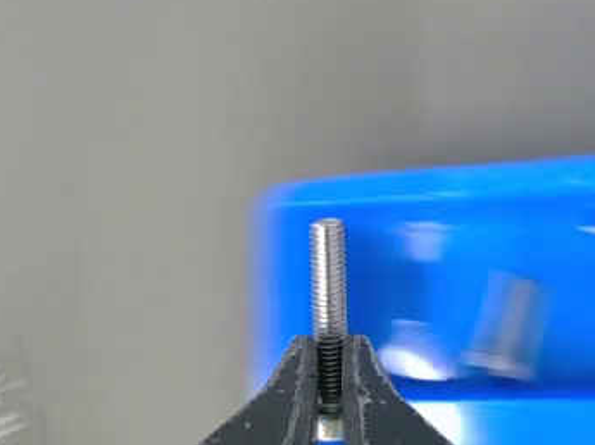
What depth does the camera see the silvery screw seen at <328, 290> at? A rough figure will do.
Seen from the camera, the silvery screw seen at <328, 290> lies at a depth of 13 cm.
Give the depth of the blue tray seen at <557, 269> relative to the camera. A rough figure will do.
The distance between the lens and the blue tray seen at <557, 269> is 32 cm.
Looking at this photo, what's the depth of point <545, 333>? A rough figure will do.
The distance from the camera to point <545, 333> is 31 cm.
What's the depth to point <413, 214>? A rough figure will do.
The z-distance from the camera to point <413, 214> is 30 cm.
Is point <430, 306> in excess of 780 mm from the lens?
No.
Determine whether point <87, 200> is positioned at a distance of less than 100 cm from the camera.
Yes.
